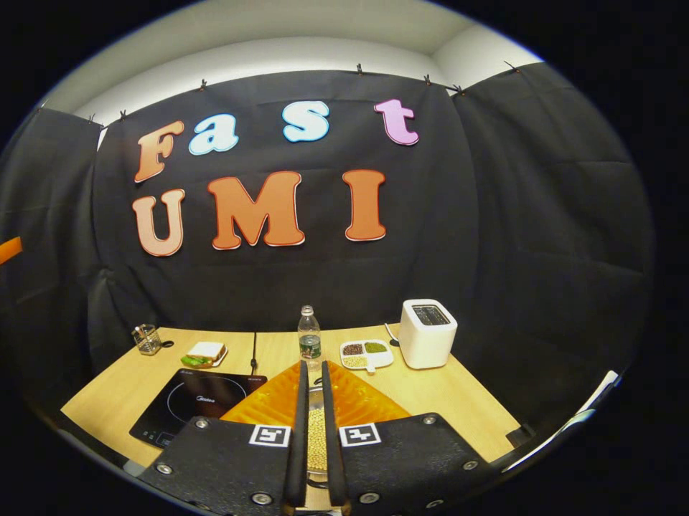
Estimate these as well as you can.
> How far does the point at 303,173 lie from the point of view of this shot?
~0.810 metres
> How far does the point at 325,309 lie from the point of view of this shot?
~0.906 metres
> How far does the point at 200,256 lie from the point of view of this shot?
~0.783 metres
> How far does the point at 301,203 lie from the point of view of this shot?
~0.825 metres
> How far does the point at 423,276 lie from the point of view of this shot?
~0.972 metres
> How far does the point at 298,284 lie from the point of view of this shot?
~0.871 metres
